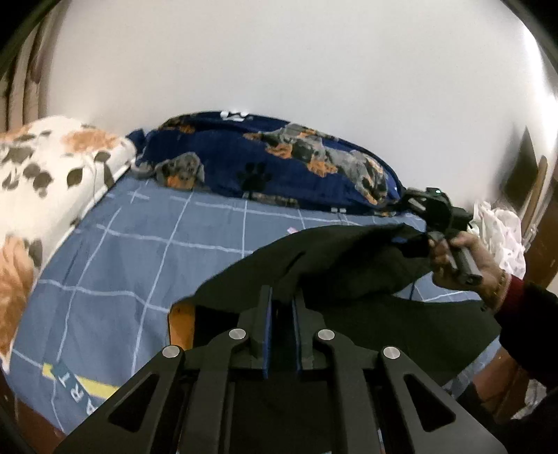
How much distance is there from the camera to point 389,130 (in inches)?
24.87

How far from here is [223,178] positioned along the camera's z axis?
457 mm

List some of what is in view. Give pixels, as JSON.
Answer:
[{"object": "black fabric pants", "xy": [348, 258]}]

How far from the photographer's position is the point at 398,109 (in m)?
0.580

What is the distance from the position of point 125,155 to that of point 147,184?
12.6 centimetres

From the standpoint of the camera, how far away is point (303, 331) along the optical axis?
0.083 meters

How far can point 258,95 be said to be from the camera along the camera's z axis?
1.701ft

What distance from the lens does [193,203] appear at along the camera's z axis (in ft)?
1.392

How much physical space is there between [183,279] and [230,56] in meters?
0.575

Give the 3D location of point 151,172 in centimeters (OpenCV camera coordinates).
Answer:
(-31.4, -15.5, 44.0)

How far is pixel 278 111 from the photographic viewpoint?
561mm

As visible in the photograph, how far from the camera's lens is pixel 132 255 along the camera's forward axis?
0.910ft

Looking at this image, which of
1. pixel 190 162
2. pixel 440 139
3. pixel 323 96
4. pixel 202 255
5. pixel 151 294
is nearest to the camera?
pixel 151 294

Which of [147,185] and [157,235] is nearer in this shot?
[157,235]

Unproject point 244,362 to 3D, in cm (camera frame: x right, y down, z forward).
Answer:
(-1.3, 4.6, 6.7)

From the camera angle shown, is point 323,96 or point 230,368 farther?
point 323,96

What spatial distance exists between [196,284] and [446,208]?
40.3 cm

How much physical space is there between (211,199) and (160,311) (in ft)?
0.939
